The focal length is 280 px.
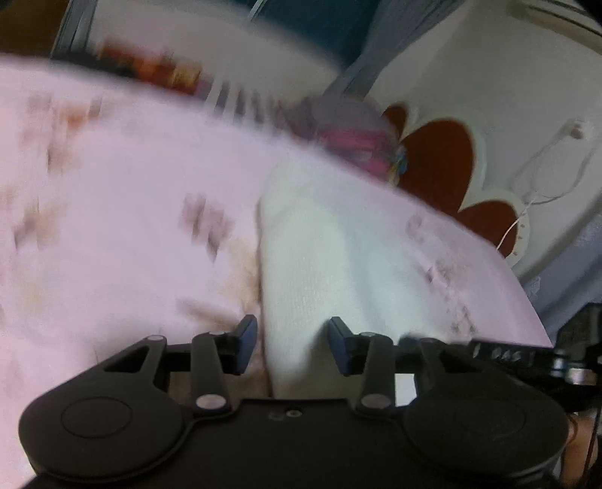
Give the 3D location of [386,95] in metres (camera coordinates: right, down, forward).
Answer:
(0.620, -1.107, 1.632)

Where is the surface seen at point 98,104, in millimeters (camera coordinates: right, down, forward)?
(-235, -180, 231)

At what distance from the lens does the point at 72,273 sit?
12.5cm

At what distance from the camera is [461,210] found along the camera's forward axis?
1.12 metres

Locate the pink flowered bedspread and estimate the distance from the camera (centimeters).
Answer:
[113,211], 17.0 centimeters

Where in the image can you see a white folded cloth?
(331, 248)

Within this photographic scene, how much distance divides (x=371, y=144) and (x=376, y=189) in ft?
2.92

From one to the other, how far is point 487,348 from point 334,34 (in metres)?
1.89

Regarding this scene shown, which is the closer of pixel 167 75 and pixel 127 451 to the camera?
pixel 127 451

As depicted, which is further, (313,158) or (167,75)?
(167,75)

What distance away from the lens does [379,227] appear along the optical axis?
0.40m

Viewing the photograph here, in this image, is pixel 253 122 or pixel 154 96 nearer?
pixel 154 96

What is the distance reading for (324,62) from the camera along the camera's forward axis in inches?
57.60

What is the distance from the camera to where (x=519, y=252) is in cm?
85.3

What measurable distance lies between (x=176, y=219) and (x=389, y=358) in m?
0.18

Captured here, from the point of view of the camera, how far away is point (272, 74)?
4.770 ft

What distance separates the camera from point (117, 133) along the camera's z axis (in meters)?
0.22

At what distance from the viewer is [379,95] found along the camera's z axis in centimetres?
162.9

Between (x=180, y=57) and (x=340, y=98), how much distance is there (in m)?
0.99
